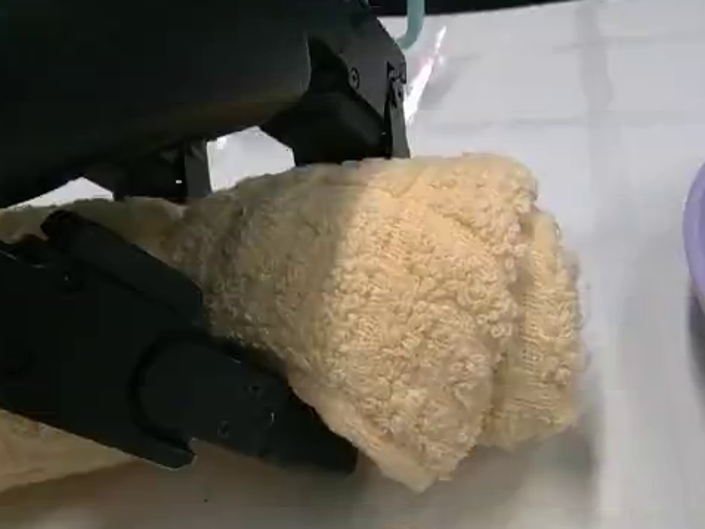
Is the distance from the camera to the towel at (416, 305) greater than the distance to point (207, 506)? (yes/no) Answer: no
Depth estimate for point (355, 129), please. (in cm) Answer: Somewhere near 12.4 cm.
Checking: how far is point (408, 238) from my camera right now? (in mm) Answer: Maybe 102 mm.
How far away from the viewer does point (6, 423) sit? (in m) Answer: The depth is 0.110 m.
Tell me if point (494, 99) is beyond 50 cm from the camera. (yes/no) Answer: no
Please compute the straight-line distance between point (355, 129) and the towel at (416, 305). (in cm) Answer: 4.5 cm
